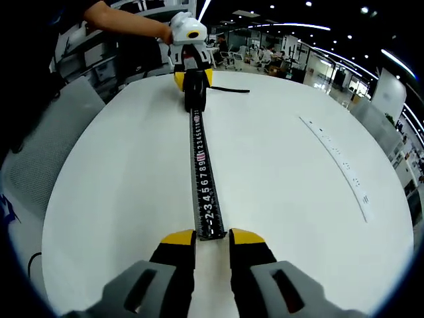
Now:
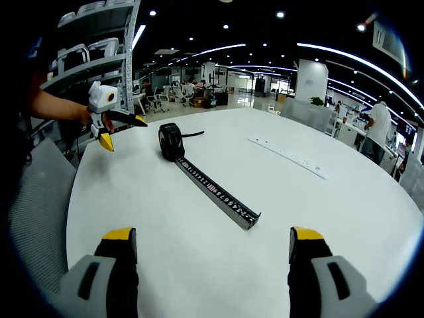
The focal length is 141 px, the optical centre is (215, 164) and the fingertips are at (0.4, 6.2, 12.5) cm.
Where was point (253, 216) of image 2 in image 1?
[218, 228]
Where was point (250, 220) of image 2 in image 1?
[210, 232]
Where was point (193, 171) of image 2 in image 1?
[198, 128]
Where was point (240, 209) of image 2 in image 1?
[210, 205]
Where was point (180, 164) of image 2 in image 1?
[192, 117]
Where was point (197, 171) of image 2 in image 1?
[201, 131]
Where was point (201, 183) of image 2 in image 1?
[194, 146]
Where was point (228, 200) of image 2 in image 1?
[206, 184]
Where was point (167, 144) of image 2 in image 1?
[188, 89]
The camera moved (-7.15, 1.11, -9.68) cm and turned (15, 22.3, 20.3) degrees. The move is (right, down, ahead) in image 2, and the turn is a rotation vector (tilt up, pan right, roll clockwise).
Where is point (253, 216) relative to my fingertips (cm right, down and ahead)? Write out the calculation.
In image 1: (218, 228)
Lens distortion: small
Without the rotation = (218, 228) rotated by (-15, -22.3, -20.3) degrees = (193, 288)
Parallax in y = 288 − 216 = 72 px
Pixels from centre = 288 − 164 = 124 px
Depth = (focal length × move down − pixels from centre × move ahead) / parallax = (141 × 1.11 − 124 × (-9.68)) / 72 = (156.51 − (-1200.32)) / 72 = 1356.83 / 72 = 18.8 cm
Right of the camera ≈ 5.6 cm
Down from the camera ≈ 7.5 cm
Offset = (right, down, depth) − fingertips = (5.6, 7.5, 18.8) − (0.4, 6.2, 12.5) = (5.2, 1.3, 6.3) cm
Would closing now pinch that exact spot? no
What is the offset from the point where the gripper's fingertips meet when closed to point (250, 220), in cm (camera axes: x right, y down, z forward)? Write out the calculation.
In image 1: (210, 232)
Lens distortion: small
Without the rotation = (210, 232) rotated by (-15, -22.3, -20.3) degrees = (185, 300)
Parallax in y = 300 − 220 = 80 px
Pixels from centre = 300 − 164 = 136 px
Depth = (focal length × move down − pixels from centre × move ahead) / parallax = (141 × 1.11 − 136 × (-9.68)) / 80 = (156.51 − (-1316.48)) / 80 = 1472.99 / 80 = 18.4 cm
Right of the camera ≈ 5.1 cm
Down from the camera ≈ 8.1 cm
Offset = (right, down, depth) − fingertips = (5.1, 8.1, 18.4) − (0.4, 6.2, 12.5) = (4.7, 1.9, 5.9) cm
Would closing now pinch that exact spot? no
